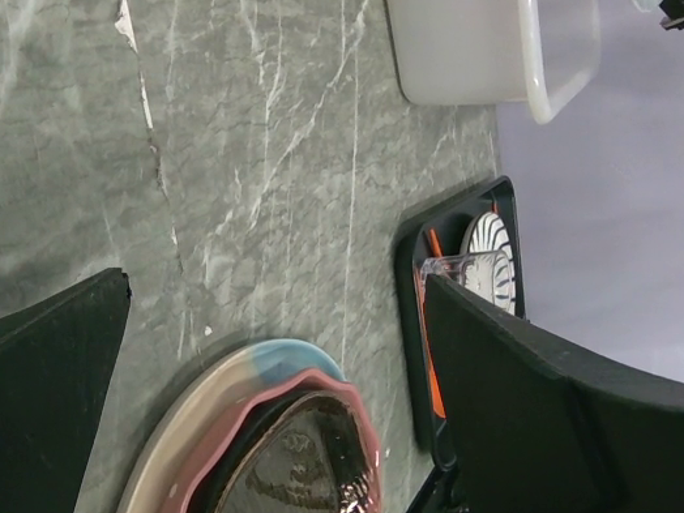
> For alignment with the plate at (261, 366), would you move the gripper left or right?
Left
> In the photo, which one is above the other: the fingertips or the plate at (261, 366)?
The fingertips
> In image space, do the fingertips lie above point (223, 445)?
Yes
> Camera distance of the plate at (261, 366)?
29.6 centimetres
